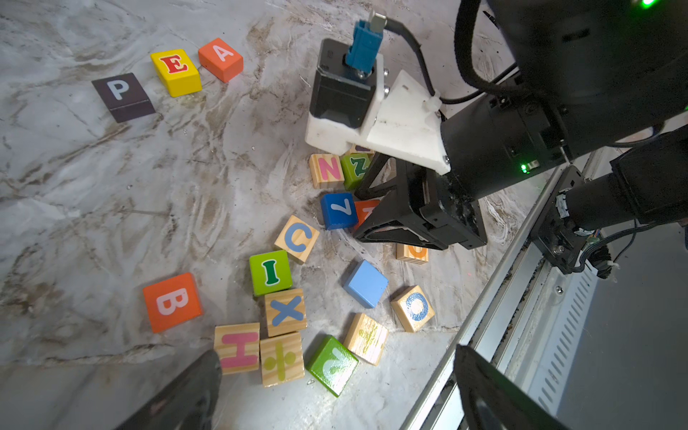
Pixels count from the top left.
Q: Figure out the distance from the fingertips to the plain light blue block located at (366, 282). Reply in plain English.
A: 12.2 centimetres from the fingertips.
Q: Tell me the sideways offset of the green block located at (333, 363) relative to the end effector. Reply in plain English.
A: Something like 0.5 centimetres left.
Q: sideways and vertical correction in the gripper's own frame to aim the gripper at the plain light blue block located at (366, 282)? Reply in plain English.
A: The in-plane displacement from the gripper axis to the plain light blue block located at (366, 282) amounts to 2.4 centimetres right and 5.4 centimetres down.
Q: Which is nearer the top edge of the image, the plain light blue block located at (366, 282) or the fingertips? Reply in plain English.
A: The plain light blue block located at (366, 282) is nearer the top of the image than the fingertips.
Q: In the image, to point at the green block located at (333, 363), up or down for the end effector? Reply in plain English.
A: It has to go down to point at the green block located at (333, 363).
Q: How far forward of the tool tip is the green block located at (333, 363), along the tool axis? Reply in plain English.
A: About 5.8 centimetres.
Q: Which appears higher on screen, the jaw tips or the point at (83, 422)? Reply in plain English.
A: In the camera image, the jaw tips appear higher than the point at (83, 422).
